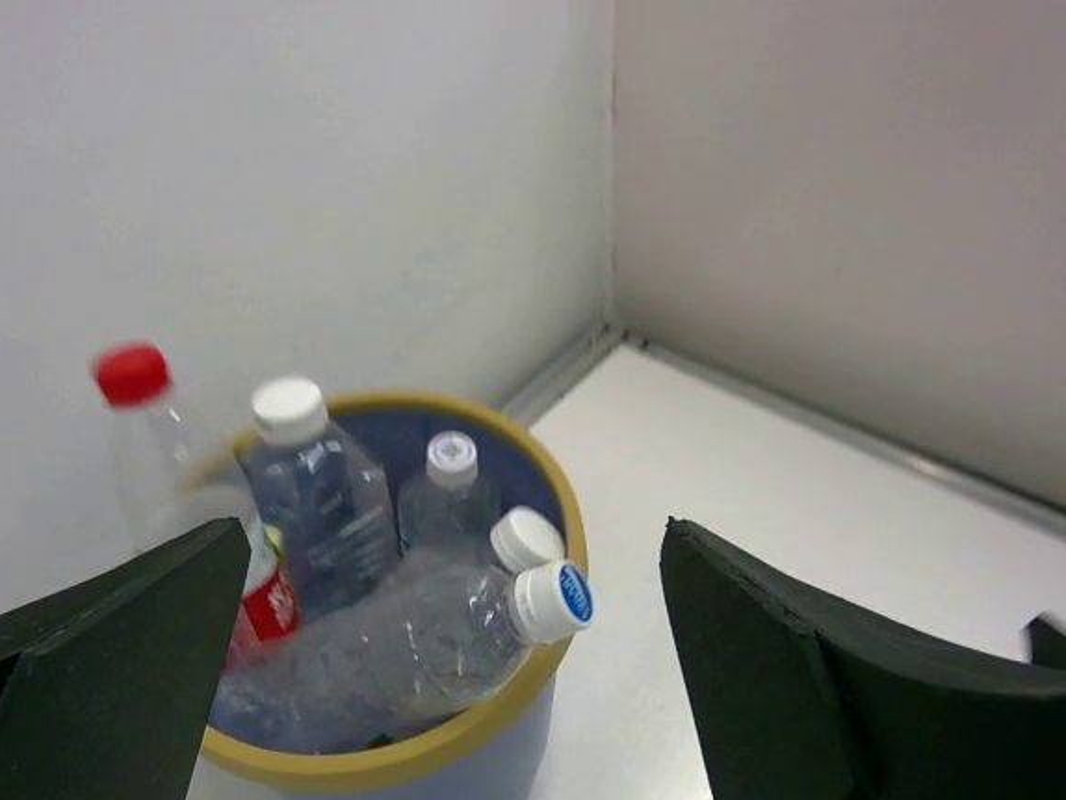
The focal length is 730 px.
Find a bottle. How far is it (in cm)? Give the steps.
Position in the image: (181, 481)
Edges: (129, 524), (243, 475)
Apparent span = √((243 - 129)² + (524 - 475)²) = 124 px
Actual span ≈ 6.5 cm
Distance from the camera = focal length · actual span / apparent span = 730 · 6.5 / 124 = 38.3 cm
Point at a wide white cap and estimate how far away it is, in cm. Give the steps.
Position in the image: (552, 594)
Edges: (515, 616), (590, 586)
Apparent span = √((590 - 515)² + (616 - 586)²) = 81 px
Actual span ≈ 3.4 cm
Distance from the camera = focal length · actual span / apparent span = 730 · 3.4 / 81 = 30.6 cm
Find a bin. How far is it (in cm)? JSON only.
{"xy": [416, 799], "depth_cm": 37.5}
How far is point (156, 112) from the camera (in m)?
0.45
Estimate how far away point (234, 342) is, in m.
0.57
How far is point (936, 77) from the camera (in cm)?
60.7
